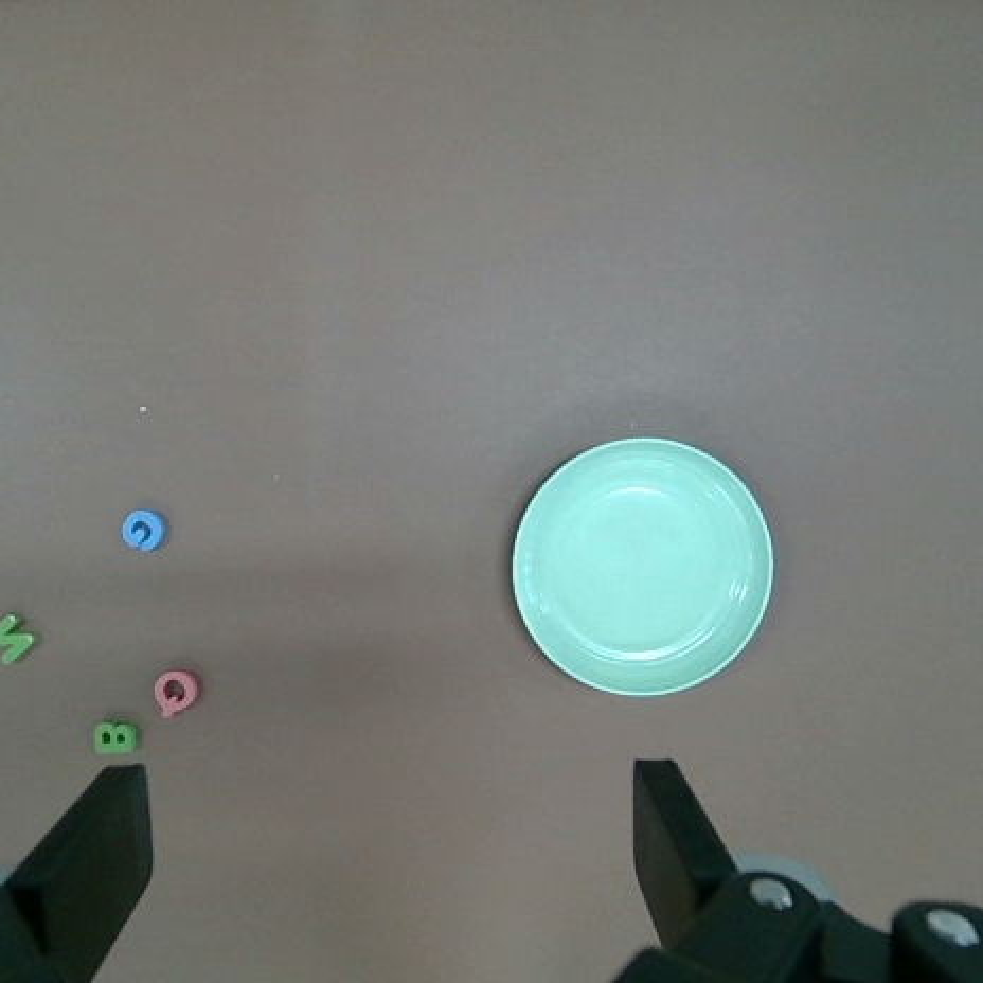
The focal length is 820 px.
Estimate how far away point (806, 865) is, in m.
0.652
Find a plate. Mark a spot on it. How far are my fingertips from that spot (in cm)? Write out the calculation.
Where the fingertips would meet: at (391, 776), depth: about 16.4 cm
Plate: at (645, 558), depth: about 63.9 cm
Forward = object depth - fingertip depth = 63.9 - 16.4 = 47.5 cm
Right of the fingertips: about 16.6 cm
Down from the fingertips: about 0.3 cm
Total distance = sqrt(forward^2 + right^2 + down^2) = sqrt(47.5^2 + 16.6^2 + 0.3^2) = 50.3 cm
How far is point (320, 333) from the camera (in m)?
0.645
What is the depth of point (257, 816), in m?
0.662
